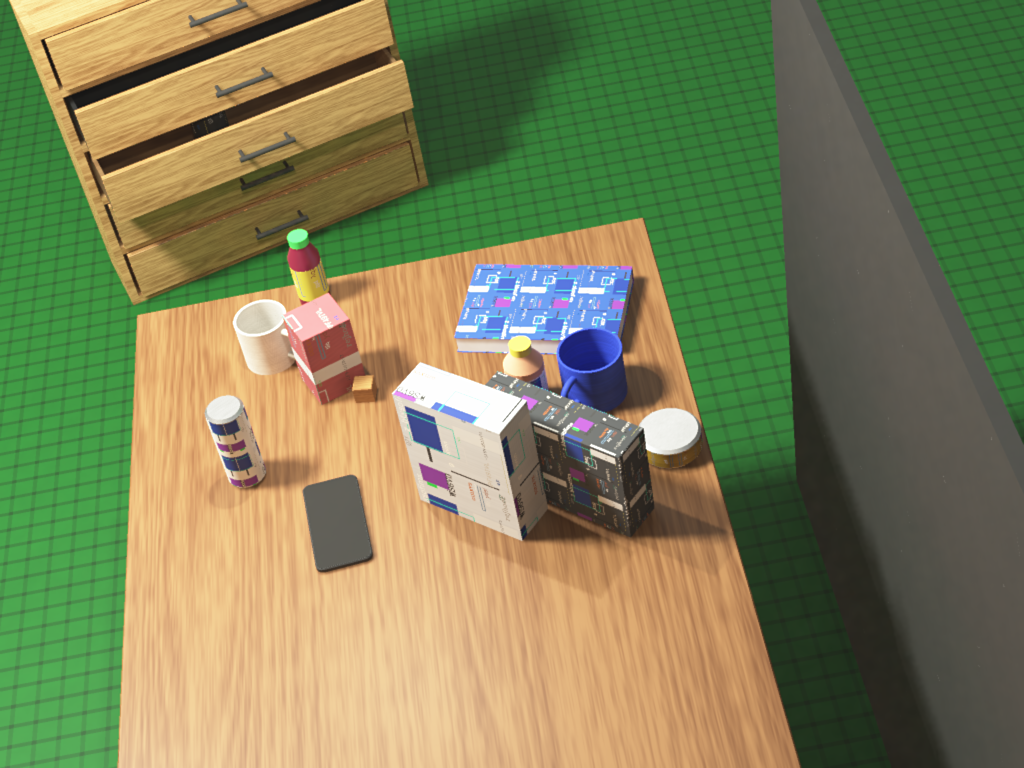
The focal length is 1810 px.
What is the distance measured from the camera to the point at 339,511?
7.922 feet

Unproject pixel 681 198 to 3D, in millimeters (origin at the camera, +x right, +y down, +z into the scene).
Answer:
(362, -396, 3862)

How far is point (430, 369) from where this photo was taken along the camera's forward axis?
90.62 inches

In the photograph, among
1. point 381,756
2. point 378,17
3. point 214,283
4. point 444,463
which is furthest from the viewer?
point 214,283

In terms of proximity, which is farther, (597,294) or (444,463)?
(597,294)

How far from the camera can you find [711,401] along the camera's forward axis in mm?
3414

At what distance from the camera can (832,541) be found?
2.95 metres

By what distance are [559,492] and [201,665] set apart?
1.657ft

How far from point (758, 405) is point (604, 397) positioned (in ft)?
3.22

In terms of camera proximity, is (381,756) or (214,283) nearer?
(381,756)

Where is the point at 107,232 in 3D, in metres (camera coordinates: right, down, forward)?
(-0.836, -0.313, 3.736)

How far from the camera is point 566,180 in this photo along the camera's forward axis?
13.008ft

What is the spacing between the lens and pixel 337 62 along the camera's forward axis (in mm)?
3654

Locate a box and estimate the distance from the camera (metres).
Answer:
(587, 457), 2.255 metres

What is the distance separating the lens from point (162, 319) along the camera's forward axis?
2769 mm

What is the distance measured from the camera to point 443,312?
105.74 inches

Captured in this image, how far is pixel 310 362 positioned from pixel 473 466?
0.36 meters

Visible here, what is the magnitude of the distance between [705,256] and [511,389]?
1469 mm
